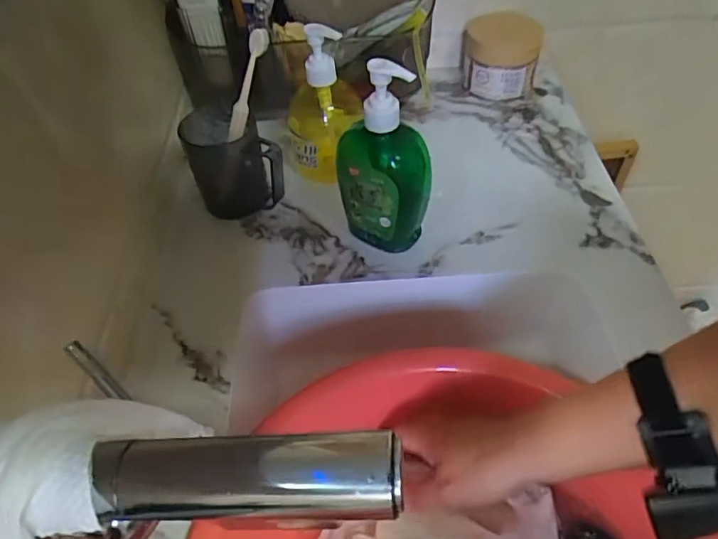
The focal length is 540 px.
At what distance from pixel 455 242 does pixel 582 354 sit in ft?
0.594

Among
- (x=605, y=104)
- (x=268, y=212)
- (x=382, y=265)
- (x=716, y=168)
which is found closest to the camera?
(x=382, y=265)

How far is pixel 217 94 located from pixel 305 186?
16.4cm

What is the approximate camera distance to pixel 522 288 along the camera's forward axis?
547mm

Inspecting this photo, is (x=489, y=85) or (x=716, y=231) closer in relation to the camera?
(x=489, y=85)

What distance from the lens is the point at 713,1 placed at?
715 millimetres

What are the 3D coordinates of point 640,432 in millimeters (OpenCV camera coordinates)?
(168, 97, 324)

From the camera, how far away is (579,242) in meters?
0.548

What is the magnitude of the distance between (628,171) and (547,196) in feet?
1.292

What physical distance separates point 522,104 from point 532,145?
0.289 ft

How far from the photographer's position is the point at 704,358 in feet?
1.032

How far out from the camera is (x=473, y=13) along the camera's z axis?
72.6 centimetres

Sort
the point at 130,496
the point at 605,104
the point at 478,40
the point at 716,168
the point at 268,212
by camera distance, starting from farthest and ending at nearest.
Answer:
1. the point at 716,168
2. the point at 605,104
3. the point at 478,40
4. the point at 268,212
5. the point at 130,496

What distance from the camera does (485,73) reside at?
2.294ft

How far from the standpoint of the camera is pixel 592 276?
1.774 feet

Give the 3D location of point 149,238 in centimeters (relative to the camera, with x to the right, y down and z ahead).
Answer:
(-22.4, -3.3, 58.0)

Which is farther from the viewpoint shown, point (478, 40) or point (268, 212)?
point (478, 40)

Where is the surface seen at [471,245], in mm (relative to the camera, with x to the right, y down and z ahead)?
(115, -24, 556)

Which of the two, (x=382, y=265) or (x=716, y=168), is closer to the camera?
(x=382, y=265)

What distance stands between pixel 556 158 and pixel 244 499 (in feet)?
1.843

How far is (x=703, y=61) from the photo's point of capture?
775 millimetres

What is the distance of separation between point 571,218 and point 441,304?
166mm

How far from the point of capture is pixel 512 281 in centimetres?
54.2
